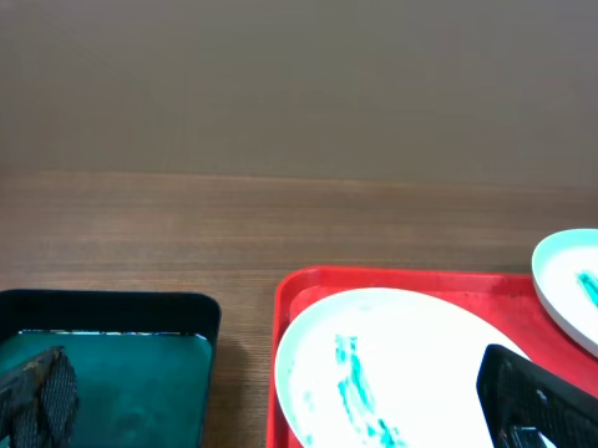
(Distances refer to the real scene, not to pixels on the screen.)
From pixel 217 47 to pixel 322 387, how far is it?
43.9 centimetres

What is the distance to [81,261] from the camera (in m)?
0.409

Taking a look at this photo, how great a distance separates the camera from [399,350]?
0.324 metres

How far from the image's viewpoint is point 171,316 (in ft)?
1.026

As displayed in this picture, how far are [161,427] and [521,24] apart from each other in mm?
598

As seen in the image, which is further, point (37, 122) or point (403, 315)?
point (37, 122)

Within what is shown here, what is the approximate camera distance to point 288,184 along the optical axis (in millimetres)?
595

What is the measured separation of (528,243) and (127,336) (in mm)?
447

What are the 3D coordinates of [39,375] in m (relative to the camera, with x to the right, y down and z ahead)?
(-0.053, 0.031, 0.079)

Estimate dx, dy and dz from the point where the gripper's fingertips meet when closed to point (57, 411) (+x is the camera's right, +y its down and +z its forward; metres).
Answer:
(-0.047, 0.007, -0.009)

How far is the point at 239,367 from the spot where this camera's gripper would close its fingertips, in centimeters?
22.5

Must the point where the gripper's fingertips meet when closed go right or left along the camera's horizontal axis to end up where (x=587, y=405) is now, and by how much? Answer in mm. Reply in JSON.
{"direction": "right", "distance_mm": 53}

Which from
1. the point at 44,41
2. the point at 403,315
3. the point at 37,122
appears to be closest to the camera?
the point at 403,315

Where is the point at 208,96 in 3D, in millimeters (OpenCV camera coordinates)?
(-126, -177, 556)

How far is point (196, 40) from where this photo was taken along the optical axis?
519 millimetres

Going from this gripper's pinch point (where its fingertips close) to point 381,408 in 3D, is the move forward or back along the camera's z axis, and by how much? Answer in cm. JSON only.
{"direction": "forward", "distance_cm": 18.3}

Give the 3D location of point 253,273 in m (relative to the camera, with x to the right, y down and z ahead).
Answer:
(-0.046, 0.050, 0.407)

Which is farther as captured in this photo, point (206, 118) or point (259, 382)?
point (206, 118)

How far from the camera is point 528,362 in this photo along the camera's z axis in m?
0.084

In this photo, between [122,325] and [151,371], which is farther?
[122,325]

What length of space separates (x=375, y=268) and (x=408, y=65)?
0.953 ft

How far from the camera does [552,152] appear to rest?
2.009ft

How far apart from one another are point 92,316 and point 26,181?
0.373 metres

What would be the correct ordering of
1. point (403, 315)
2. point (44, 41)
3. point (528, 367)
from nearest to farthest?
1. point (528, 367)
2. point (403, 315)
3. point (44, 41)

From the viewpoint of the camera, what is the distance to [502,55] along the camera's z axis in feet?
1.780

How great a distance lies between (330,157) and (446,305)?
1.054 feet

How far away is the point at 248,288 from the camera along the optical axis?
387mm
